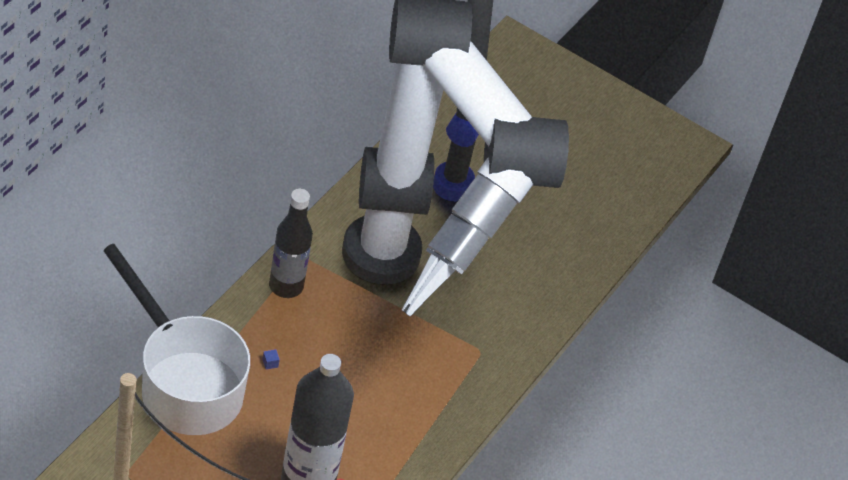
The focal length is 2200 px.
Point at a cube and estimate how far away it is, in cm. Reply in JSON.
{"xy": [270, 359], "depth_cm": 361.3}
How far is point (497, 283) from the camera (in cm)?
382.0
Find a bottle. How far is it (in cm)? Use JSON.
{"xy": [318, 423], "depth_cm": 330.9}
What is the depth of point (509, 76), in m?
4.15
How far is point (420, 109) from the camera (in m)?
3.46
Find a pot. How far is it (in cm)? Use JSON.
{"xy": [188, 365], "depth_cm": 360.2}
